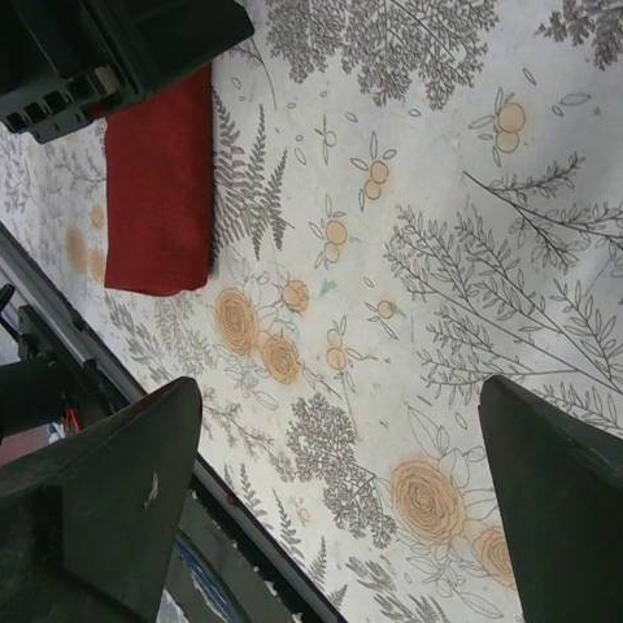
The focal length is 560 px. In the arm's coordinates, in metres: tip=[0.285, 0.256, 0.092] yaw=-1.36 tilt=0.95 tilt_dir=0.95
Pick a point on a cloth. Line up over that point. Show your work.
Cloth: pixel (160, 133)
Spot straight below the gripper: (500, 326)
Gap right in the image ≈ -0.192 m
Gap up in the image ≈ 0.080 m
Image right, in the arm's axes = (cos(yaw), sin(yaw)) = (cos(-1.36), sin(-1.36)) = (0.209, -0.978)
Image up, in the arm's axes = (-sin(yaw), cos(yaw)) = (0.978, 0.209)
Move = gap right × image right + gap up × image up = -0.192 × (0.209, -0.978) + 0.080 × (0.978, 0.209) = (0.038, 0.204) m
New position = tip + move = (0.285, 0.256) + (0.038, 0.204) = (0.323, 0.460) m
Length of the move = √(0.038² + 0.204²) = 0.208 m
Lined up to begin with (within 0.02 m)? 0.208 ≥ 0.02, so no
